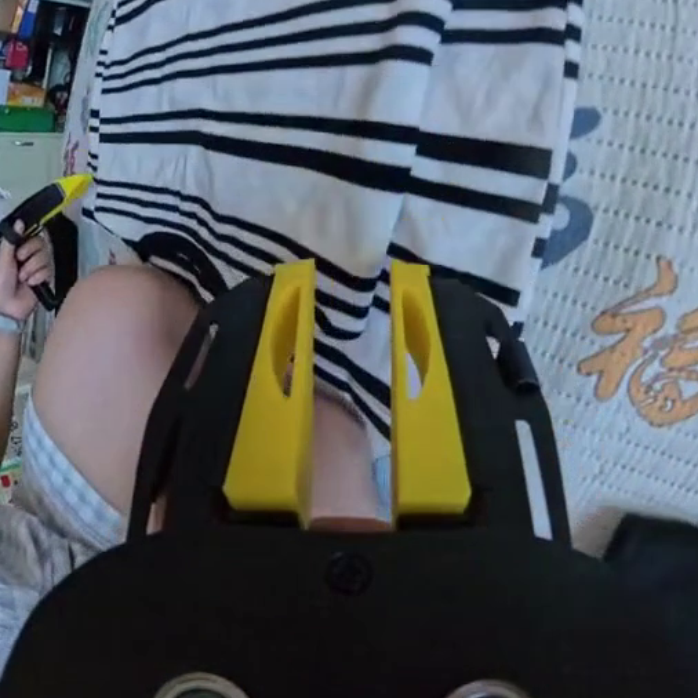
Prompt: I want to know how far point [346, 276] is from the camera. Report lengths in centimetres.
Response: ~20.4cm

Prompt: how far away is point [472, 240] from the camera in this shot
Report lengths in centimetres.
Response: ~15.8cm

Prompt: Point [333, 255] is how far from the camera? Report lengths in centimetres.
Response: ~20.8cm

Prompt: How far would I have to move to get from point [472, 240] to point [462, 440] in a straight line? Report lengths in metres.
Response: ~0.112m

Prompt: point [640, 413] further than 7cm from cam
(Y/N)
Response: Y

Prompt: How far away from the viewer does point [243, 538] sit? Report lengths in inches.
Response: ~2.1in

